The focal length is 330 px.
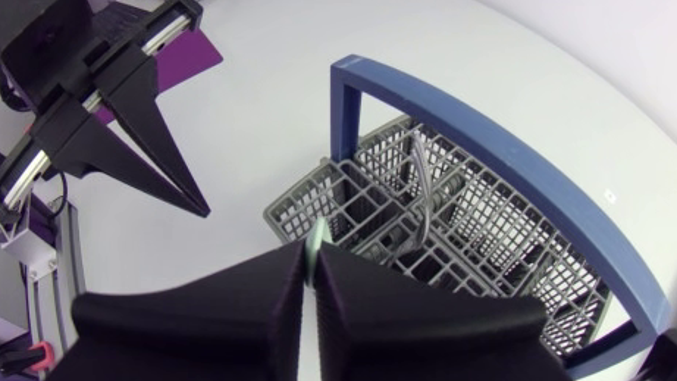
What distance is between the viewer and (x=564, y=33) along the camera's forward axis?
49.9 cm

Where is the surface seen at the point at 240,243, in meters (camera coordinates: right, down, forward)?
(-0.104, 0.058, 0.344)

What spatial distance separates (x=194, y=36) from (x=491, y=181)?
660 millimetres

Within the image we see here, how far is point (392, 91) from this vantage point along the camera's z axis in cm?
14.1

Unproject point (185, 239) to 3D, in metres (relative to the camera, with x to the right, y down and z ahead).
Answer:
(-0.172, 0.058, 0.350)

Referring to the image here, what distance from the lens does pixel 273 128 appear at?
43.7 centimetres

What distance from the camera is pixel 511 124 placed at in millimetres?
411

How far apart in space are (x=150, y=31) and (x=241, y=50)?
455 millimetres

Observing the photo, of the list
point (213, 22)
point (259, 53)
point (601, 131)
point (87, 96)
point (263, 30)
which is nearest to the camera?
point (87, 96)

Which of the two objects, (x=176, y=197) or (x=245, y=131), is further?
(x=245, y=131)

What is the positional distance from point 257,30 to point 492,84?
458 mm

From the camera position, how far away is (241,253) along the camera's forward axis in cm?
33.7

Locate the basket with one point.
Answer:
[504,272]

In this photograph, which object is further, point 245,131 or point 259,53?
point 259,53

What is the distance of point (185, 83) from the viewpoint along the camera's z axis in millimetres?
519

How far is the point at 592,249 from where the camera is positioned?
9.2 cm

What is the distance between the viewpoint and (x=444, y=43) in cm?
52.8

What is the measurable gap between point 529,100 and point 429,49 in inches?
7.54
